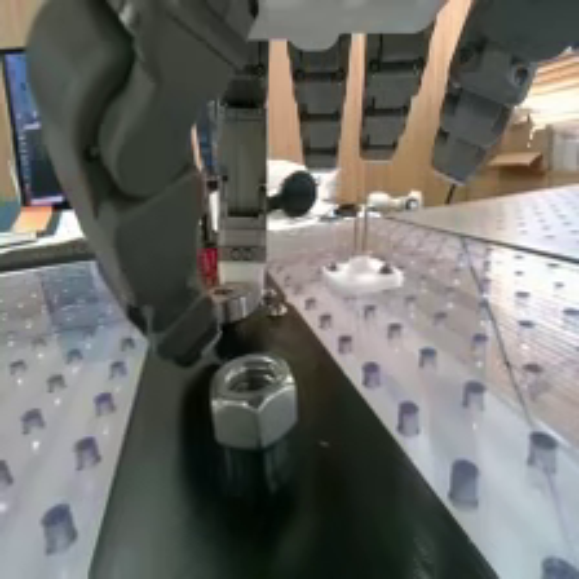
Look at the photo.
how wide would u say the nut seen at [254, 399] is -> Probably around 1.8 centimeters.
